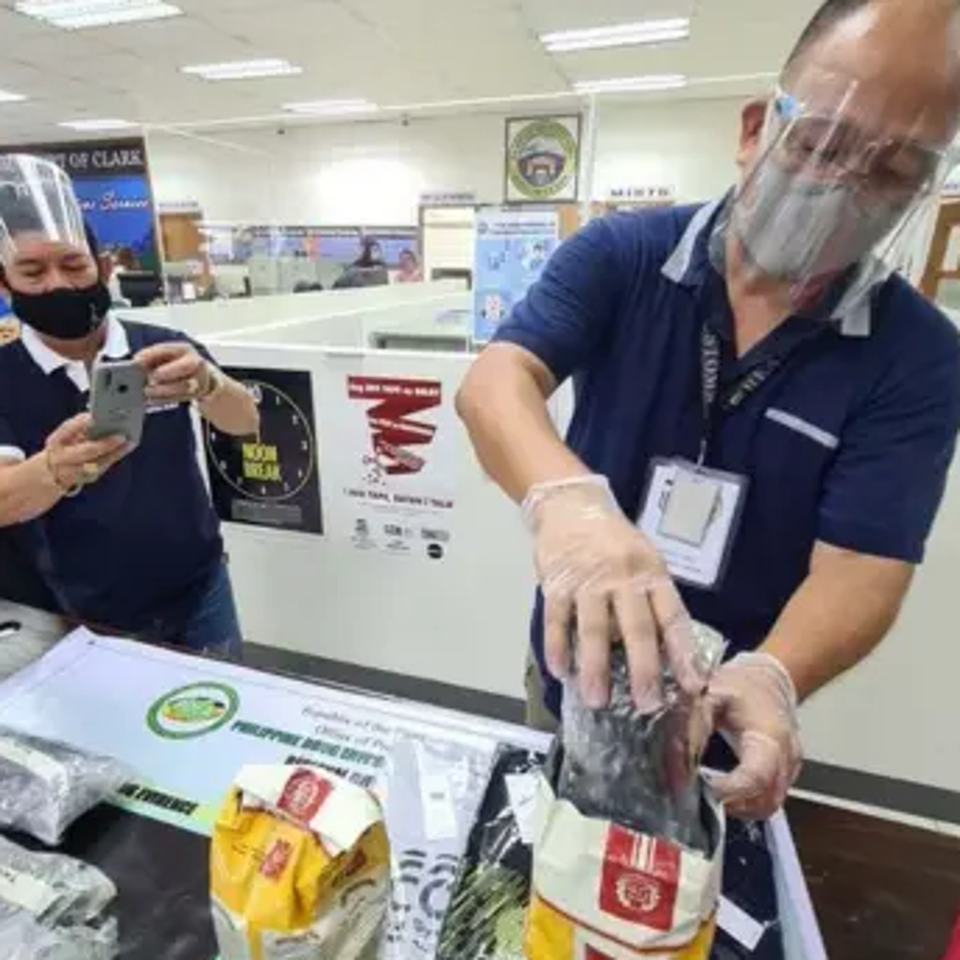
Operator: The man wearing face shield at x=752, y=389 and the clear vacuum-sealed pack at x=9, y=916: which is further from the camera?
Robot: the man wearing face shield
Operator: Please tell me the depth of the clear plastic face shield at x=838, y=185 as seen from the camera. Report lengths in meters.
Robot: 0.906 meters
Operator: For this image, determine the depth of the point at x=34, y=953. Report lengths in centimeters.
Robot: 66.4 centimeters
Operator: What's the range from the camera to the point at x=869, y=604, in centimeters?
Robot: 93.2 centimeters
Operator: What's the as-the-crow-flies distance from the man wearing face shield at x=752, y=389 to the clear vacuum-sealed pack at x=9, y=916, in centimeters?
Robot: 91.4 centimeters
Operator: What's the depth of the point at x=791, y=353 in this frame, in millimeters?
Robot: 986 millimeters
